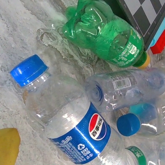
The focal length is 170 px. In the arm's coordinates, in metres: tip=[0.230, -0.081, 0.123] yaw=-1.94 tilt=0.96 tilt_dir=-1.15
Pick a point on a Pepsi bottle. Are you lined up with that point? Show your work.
Pepsi bottle: at (68, 116)
Spot straight below the gripper: (41, 124)
Gap right in the image ≈ 0.019 m
Gap up in the image ≈ 0.007 m
Image right, in the arm's axes = (cos(yaw), sin(yaw)) = (cos(-1.94), sin(-1.94)) = (-0.361, -0.933)
Image up, in the arm's axes = (-sin(yaw), cos(yaw)) = (0.933, -0.361)
Move = gap right * image right + gap up * image up = 0.019 * (-0.361, -0.933) + 0.007 * (0.933, -0.361) = (0.000, -0.020) m
Goal = tip + move = (0.230, -0.081) + (0.000, -0.020) = (0.230, -0.101) m
Length of the move = sqrt(0.000^2 + (-0.020)^2) = 0.02000 m
Lined up (within 0.02 m)? 0.02000 >= 0.02, so no
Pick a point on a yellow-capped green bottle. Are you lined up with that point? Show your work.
Yellow-capped green bottle: at (106, 35)
Spot straight below the gripper: (41, 124)
Gap right in the image ≈ 0.063 m
Gap up in the image ≈ 0.095 m
Image right, in the arm's axes = (cos(yaw), sin(yaw)) = (cos(-1.94), sin(-1.94)) = (-0.361, -0.933)
Image up, in the arm's axes = (-sin(yaw), cos(yaw)) = (0.933, -0.361)
Move = gap right * image right + gap up * image up = 0.063 * (-0.361, -0.933) + 0.095 * (0.933, -0.361) = (0.066, -0.093) m
Goal = tip + move = (0.230, -0.081) + (0.066, -0.093) = (0.296, -0.174) m
Length of the move = sqrt(0.066^2 + (-0.093)^2) = 0.114 m
Lined up (within 0.02 m)? 0.114 >= 0.02, so no
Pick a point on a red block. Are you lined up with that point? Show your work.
Red block: at (161, 42)
Spot straight below the gripper: (41, 124)
Gap right in the image ≈ 0.278 m
Gap up in the image ≈ 0.154 m
Image right, in the arm's axes = (cos(yaw), sin(yaw)) = (cos(-1.94), sin(-1.94)) = (-0.361, -0.933)
Image up, in the arm's axes = (-sin(yaw), cos(yaw)) = (0.933, -0.361)
Move = gap right * image right + gap up * image up = 0.278 * (-0.361, -0.933) + 0.154 * (0.933, -0.361) = (0.043, -0.315) m
Goal = tip + move = (0.230, -0.081) + (0.043, -0.315) = (0.273, -0.396) m
Length of the move = sqrt(0.043^2 + (-0.315)^2) = 0.318 m
Lined up (within 0.02 m)? 0.318 >= 0.02, so no
